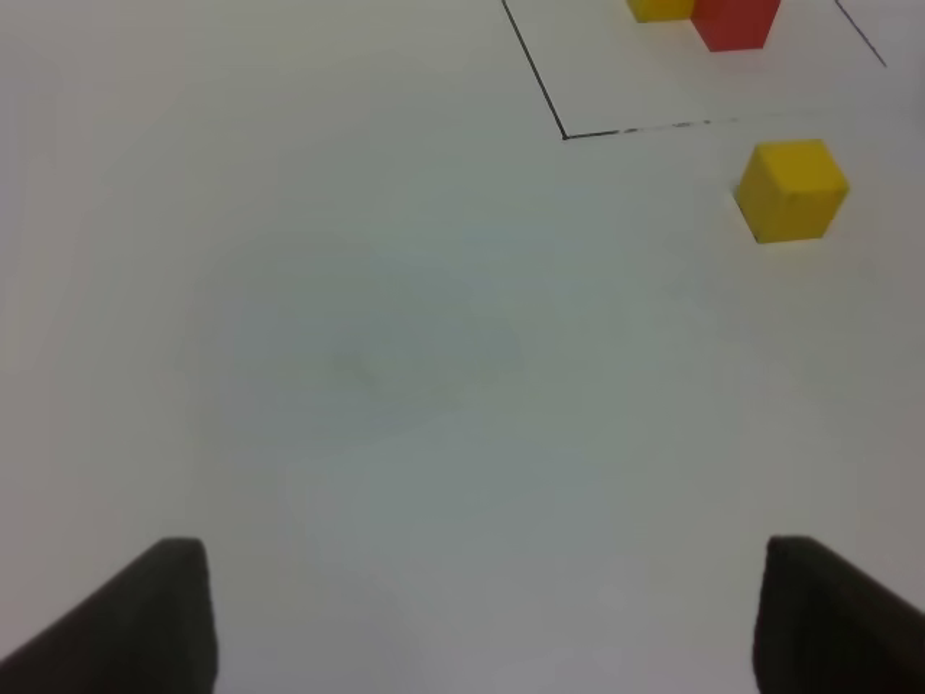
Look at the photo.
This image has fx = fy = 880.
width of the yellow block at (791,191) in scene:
2.3 in
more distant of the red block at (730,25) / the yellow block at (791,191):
The red block
